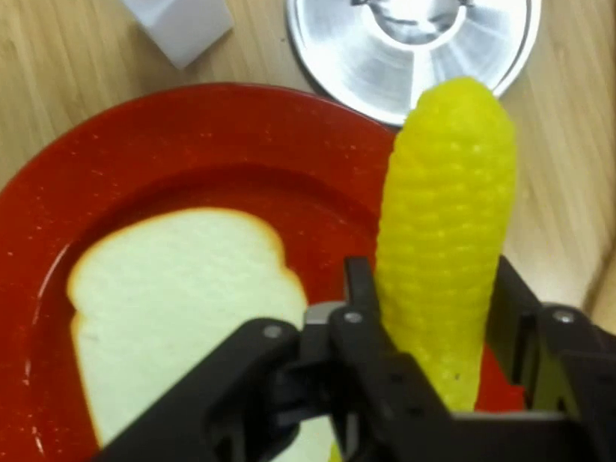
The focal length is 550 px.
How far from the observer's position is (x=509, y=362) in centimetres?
14.4

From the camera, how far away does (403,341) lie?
0.148 m

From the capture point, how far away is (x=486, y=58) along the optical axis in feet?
0.818

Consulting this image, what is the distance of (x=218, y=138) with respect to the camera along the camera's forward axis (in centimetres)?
24.6

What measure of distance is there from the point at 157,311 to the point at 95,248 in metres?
0.040

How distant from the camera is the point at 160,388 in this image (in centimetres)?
24.2

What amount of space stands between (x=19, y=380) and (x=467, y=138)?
22.2 cm

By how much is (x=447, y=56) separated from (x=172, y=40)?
0.401 ft

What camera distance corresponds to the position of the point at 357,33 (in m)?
0.252

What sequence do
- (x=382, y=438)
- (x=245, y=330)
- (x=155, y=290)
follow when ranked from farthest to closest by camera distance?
(x=155, y=290), (x=245, y=330), (x=382, y=438)

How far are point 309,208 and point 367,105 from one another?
0.054 m

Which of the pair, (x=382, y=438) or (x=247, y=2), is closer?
(x=382, y=438)

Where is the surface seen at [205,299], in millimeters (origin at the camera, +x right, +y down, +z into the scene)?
(-44, 30, 241)

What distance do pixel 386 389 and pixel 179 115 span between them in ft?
0.600

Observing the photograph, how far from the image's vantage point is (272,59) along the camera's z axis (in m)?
0.258

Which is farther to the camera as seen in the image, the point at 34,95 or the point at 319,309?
the point at 34,95

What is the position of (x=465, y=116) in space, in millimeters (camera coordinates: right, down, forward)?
(38, -28, 131)

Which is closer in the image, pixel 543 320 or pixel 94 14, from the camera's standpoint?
pixel 543 320

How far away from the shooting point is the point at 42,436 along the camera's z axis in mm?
251

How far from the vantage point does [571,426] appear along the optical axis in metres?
0.092

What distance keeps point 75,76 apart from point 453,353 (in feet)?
0.698

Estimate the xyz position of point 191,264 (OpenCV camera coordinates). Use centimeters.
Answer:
(-5.1, 1.5, 24.2)

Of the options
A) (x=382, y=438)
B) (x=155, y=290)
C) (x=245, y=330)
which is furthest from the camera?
(x=155, y=290)
